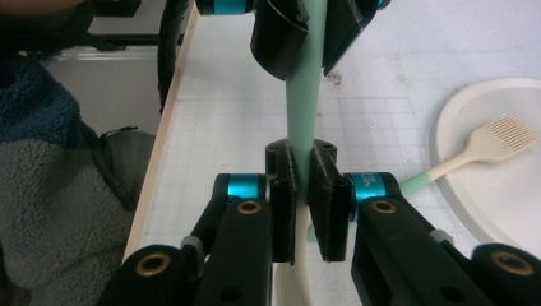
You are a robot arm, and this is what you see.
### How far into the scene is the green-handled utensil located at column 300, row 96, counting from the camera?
about 9.4cm

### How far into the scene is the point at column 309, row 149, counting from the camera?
about 10.6cm

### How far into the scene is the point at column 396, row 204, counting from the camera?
about 7.1cm

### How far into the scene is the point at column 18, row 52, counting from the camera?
about 31.7cm

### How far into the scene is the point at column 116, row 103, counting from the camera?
about 115.0cm

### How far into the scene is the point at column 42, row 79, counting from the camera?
about 31.3cm

